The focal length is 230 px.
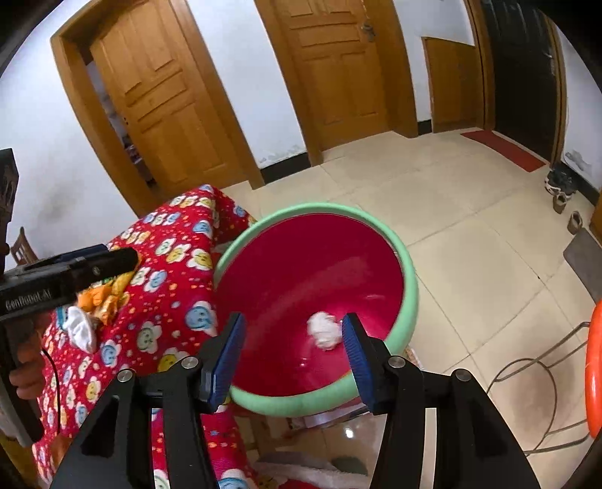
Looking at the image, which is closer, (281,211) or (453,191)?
(281,211)

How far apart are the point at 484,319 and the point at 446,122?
5.955 feet

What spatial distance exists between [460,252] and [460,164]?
0.832 meters

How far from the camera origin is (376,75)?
1354 mm

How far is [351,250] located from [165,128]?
5.747 ft

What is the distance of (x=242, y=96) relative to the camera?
112.8 cm

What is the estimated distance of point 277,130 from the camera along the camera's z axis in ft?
4.384

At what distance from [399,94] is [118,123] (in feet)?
7.519

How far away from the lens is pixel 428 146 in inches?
54.89

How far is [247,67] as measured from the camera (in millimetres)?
1004

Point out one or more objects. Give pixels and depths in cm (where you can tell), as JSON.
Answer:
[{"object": "crumpled white tissue", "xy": [324, 330]}, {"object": "orange stool", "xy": [595, 369]}, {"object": "red flowered cloth", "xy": [166, 301], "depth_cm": 22.4}]

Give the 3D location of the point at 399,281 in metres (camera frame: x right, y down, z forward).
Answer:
(0.101, 0.024, 0.211)

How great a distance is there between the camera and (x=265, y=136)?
4.424ft

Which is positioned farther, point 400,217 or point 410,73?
point 410,73

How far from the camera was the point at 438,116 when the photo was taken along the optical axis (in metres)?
1.426

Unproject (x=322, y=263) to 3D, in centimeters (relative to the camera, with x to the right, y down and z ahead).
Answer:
(4.0, 0.9, 34.9)

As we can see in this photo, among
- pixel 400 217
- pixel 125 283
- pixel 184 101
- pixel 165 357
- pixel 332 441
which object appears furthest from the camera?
pixel 184 101

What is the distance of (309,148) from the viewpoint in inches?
58.12
